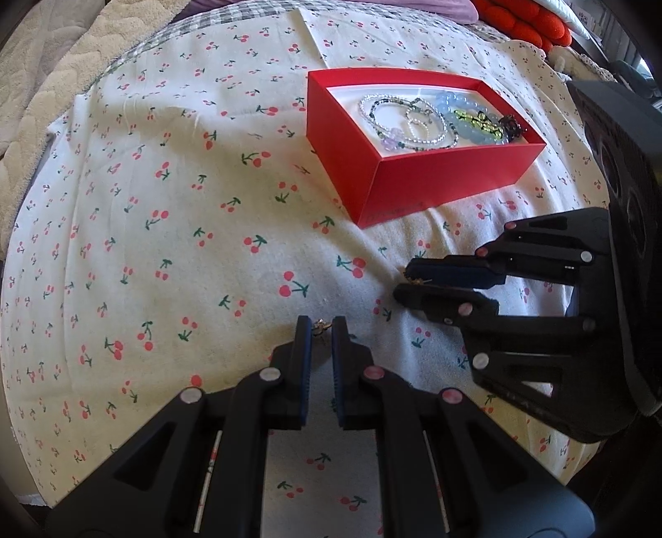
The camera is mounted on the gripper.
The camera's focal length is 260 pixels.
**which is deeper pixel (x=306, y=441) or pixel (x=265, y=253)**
pixel (x=265, y=253)

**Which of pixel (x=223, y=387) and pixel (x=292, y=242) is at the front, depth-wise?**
pixel (x=223, y=387)

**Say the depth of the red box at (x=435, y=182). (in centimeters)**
13 cm

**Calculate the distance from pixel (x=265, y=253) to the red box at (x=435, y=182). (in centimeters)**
10 cm

